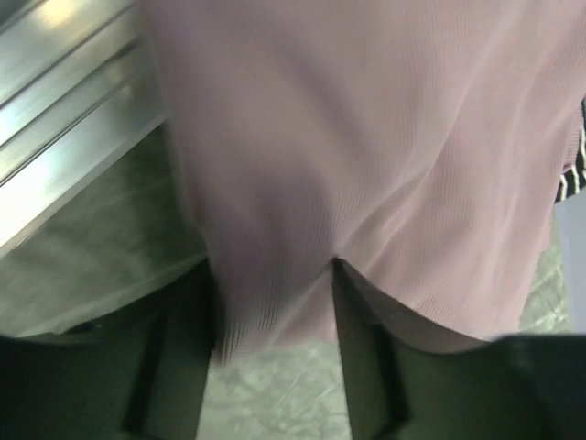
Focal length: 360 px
Prompt: Check if point (183, 196) is closer to camera than point (537, 312). Format: JSON
Response: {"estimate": true}

Prompt: 30 cm — is point (135, 241) closer than that to the camera? Format: JSON
Response: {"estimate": true}

Prompt: What's the camera's distance to point (178, 137)? Give it in cm. Format: JSON
Response: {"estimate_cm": 13.2}

Prompt: Say how far point (240, 180) is from point (537, 312). Give it in cm. Format: JSON
Response: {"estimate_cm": 38.1}

